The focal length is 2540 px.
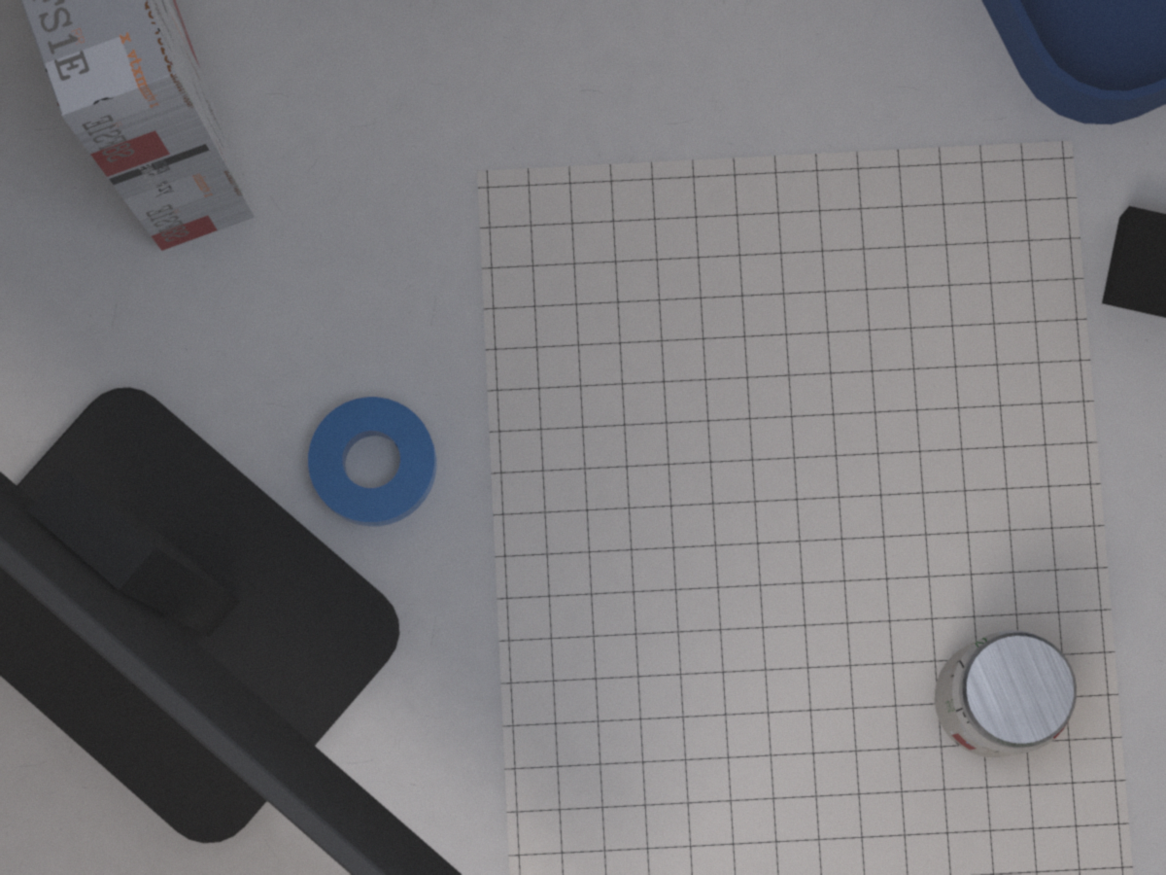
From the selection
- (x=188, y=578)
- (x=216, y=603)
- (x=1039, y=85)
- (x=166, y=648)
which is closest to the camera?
(x=166, y=648)

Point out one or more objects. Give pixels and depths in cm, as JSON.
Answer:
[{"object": "jar", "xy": [1006, 694], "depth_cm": 130.0}]

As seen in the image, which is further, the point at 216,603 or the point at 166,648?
the point at 216,603

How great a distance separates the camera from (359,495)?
54.97 inches

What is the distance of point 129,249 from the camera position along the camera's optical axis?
1.437 m

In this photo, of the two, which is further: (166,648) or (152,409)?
(152,409)

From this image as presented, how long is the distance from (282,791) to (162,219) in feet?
1.854

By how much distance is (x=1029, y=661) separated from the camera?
1.302m

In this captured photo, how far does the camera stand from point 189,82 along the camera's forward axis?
1.272 meters

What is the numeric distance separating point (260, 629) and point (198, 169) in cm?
25.7

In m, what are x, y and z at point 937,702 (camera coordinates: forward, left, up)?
(1.379, -0.192, -0.144)

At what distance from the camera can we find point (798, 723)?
1394mm

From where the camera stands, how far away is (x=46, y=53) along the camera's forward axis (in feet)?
3.837

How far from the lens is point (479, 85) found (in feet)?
4.762

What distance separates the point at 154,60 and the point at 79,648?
0.374 m

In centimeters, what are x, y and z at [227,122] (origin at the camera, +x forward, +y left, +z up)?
(144.9, 20.2, 17.9)

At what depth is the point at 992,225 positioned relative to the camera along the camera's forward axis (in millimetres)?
1436

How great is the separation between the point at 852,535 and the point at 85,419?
431 mm
